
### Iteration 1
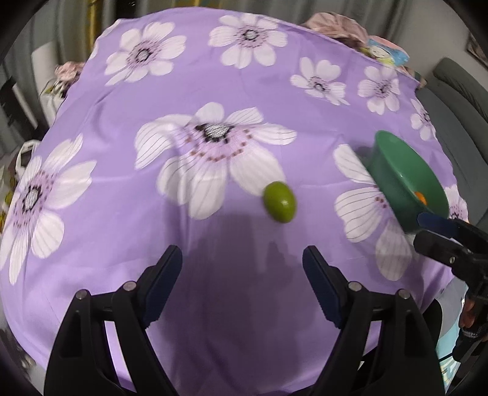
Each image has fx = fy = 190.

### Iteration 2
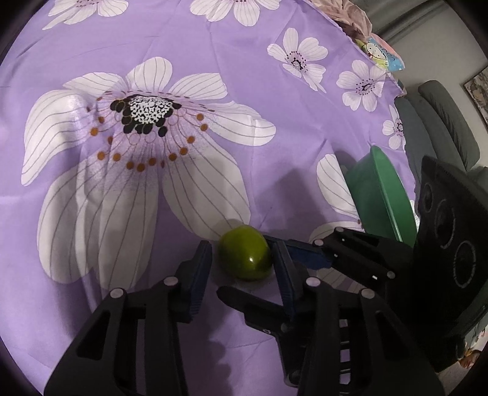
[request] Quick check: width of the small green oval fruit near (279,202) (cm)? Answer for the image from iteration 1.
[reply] 3
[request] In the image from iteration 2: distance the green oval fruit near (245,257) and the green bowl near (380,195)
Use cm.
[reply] 17
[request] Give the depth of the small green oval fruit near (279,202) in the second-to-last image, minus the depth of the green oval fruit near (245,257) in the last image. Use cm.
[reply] 8
